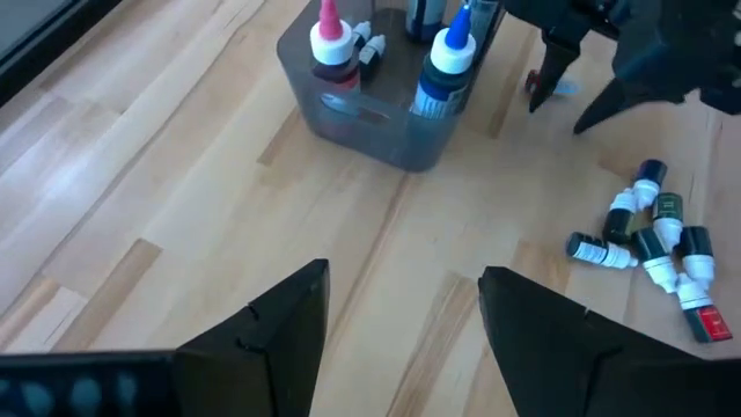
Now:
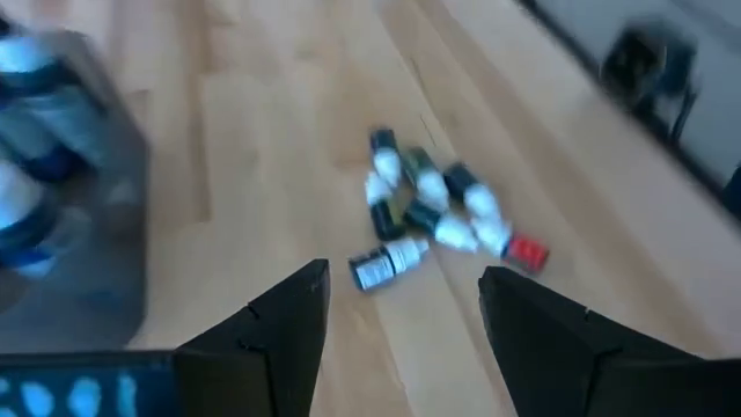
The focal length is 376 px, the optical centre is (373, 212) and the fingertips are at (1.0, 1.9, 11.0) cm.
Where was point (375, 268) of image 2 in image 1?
[593, 250]
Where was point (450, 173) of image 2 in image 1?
[690, 231]
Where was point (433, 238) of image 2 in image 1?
[643, 262]
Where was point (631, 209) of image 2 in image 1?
out of view
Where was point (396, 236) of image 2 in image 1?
[619, 243]
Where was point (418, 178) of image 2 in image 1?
[662, 217]
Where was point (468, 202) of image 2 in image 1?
[688, 260]
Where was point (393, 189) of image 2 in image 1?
[637, 211]
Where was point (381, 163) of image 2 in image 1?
[640, 188]
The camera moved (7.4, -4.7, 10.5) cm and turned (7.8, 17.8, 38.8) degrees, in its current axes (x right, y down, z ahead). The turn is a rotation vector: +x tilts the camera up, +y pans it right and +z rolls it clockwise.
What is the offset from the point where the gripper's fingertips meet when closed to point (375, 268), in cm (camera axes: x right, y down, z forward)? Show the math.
In image 1: (593, 250)
Lens distortion: small
Corrected for the turn = (593, 250) rotated by (-7.8, -17.8, -38.8) degrees = (458, 197)
Parallax in x = 458 - 375 = 83 px
Pixels from centre = 458 - 373 = 85 px
Depth = (focal length * move right - pixels from centre * move ahead) / parallax = (376 * 7.4 - 85 * 10.5) / 83 = (2782.4 - 892.5) / 83 = 1889.9 / 83 = 22.8 cm
Right of the camera = (x - centre x) * depth / focal length = (375 - 373) * 22.8 / 376 = 0.1 cm
Down from the camera = (y - centre y) * depth / focal length = (268 - 212) * 22.8 / 376 = 3.4 cm
From the fingertips = (right, down, depth) - fingertips = (0.1, 3.4, 22.8) - (1.0, 1.9, 11.0) = (-0.9, 1.5, 11.8) cm
Between the fingers? no
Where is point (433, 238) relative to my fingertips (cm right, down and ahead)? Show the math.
In image 1: (643, 262)
Lens distortion: small
Corrected for the turn = (643, 262) rotated by (-7.8, -17.8, -38.8) degrees = (493, 180)
Parallax in x = 493 - 433 = 60 px
Pixels from centre = 493 - 373 = 120 px
Depth = (focal length * move right - pixels from centre * move ahead) / parallax = (376 * 7.4 - 120 * 10.5) / 60 = (2782.4 - 1260) / 60 = 1522.4 / 60 = 25.4 cm
Right of the camera = (x - centre x) * depth / focal length = (433 - 373) * 25.4 / 376 = 4.1 cm
Down from the camera = (y - centre y) * depth / focal length = (238 - 212) * 25.4 / 376 = 1.8 cm
From the fingertips = (right, down, depth) - fingertips = (4.1, 1.8, 25.4) - (1.0, 1.9, 11.0) = (3.1, -0.1, 14.4) cm
Between the fingers? no
